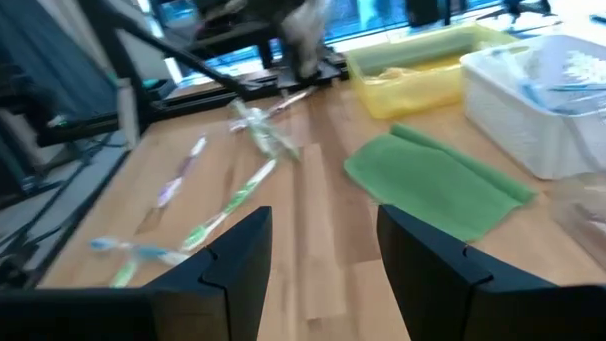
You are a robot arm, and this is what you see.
How far does the TCP still need to travel forward to reach the level of the toothbrush at pixel (x=200, y=232)? Answer: 24.0 centimetres.
If I wanted my jaws lined up with the toothbrush at pixel (x=200, y=232), how far would I slide sideways? Answer: Left by 13.1 centimetres.
